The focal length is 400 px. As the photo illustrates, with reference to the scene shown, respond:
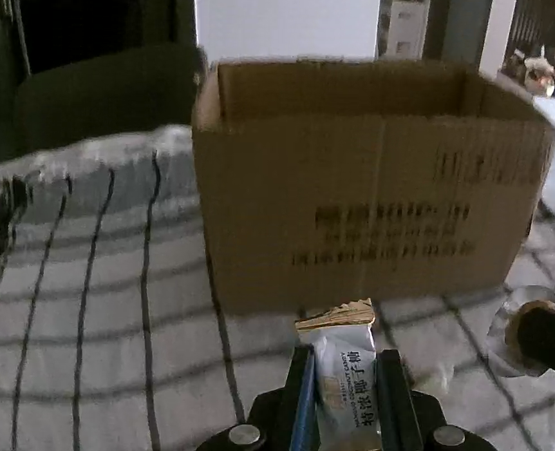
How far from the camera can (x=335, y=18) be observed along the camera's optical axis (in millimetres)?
1158

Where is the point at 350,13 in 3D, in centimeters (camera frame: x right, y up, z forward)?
(21.0, 69.7, 115.1)

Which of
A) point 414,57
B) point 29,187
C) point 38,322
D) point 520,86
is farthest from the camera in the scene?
point 414,57

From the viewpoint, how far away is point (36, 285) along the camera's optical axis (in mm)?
330

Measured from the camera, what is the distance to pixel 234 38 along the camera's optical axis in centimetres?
117.2

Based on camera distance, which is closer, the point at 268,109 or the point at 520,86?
the point at 268,109

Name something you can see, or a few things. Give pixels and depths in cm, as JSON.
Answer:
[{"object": "white coconut candy", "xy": [348, 390], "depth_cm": 10.8}, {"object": "checked cloth", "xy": [81, 339], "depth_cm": 28.1}]

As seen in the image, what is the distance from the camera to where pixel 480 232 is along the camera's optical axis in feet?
0.814

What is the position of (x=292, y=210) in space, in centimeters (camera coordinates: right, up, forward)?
(0.9, 0.9, 23.0)

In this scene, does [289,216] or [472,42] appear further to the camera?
[472,42]

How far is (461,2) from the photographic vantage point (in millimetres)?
2481

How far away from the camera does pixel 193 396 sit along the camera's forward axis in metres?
0.242

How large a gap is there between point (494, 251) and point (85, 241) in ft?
1.231

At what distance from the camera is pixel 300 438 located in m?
0.078

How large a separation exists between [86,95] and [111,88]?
0.046 metres

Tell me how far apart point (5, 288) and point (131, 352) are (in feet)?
0.593

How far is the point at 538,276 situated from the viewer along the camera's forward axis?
30.3cm

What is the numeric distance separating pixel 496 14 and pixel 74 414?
8.846ft
